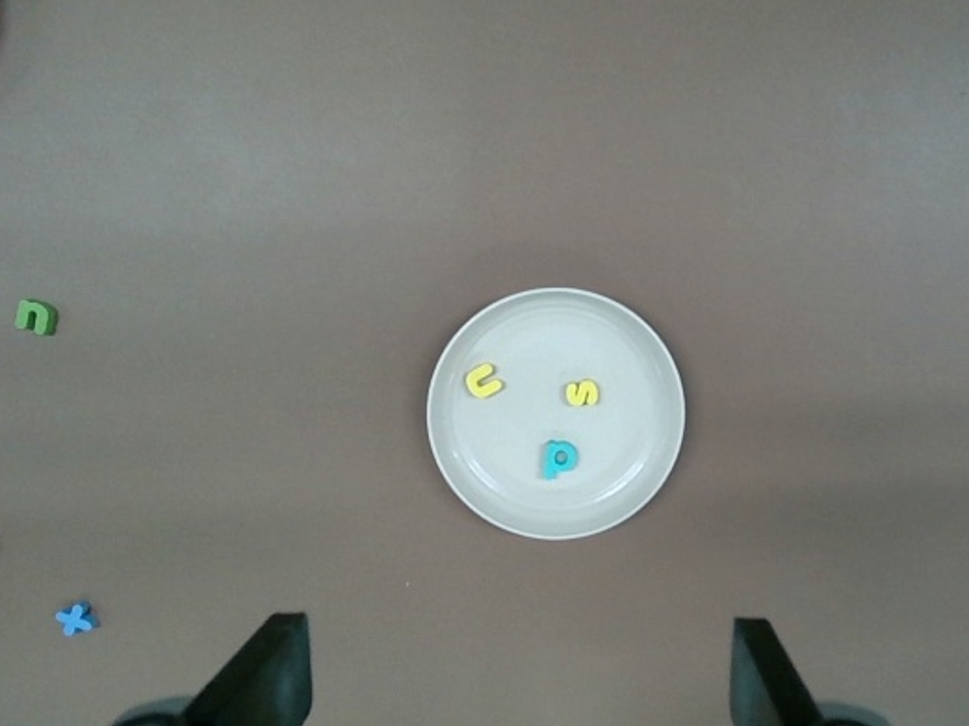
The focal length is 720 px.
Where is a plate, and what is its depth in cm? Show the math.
Location: (555, 407)
Edge pixels: (427, 414), (684, 414)
Apparent size = 684 - 427 = 257 px
Physical size ≈ 19.8 cm
Distance = focal length × physical size / apparent size = 720 × 19.8 / 257 = 55.5 cm
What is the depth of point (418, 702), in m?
0.614
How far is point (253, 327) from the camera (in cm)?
56.3
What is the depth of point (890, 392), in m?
0.575
